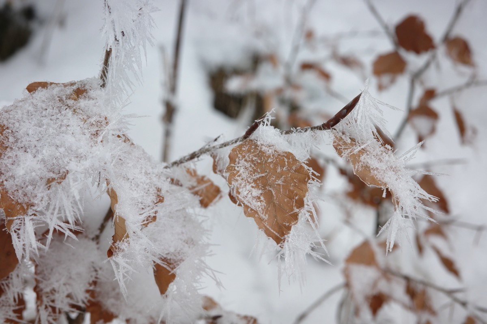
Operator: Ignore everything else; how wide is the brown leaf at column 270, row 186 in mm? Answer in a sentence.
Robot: The brown leaf at column 270, row 186 is roughly 48 millimeters across.
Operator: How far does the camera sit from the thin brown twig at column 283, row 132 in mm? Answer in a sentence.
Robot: The estimated depth of the thin brown twig at column 283, row 132 from the camera is 172 millimeters.
